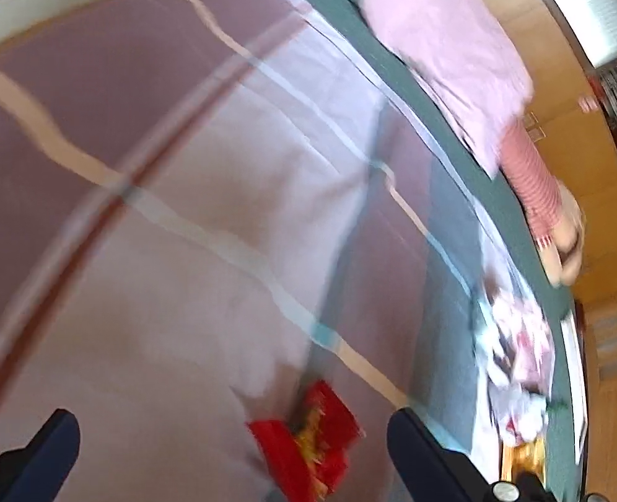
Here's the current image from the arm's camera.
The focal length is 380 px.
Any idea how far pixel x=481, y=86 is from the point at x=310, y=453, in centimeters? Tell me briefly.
Best guess: 81.8 cm.
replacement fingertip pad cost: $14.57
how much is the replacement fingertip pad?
The replacement fingertip pad costs $14.57.
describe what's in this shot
A gripper's dark fingers hover over a striped cloth surface with a crumpled red and gold item between them, more crumpled packaging at the right, and a person in pink behind the far edge.
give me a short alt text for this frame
Wrist camera view of a gripper approaching a shiny red item on a checked bedspread.
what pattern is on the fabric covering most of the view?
It has a large plaid pattern of crossing stripes and bands.
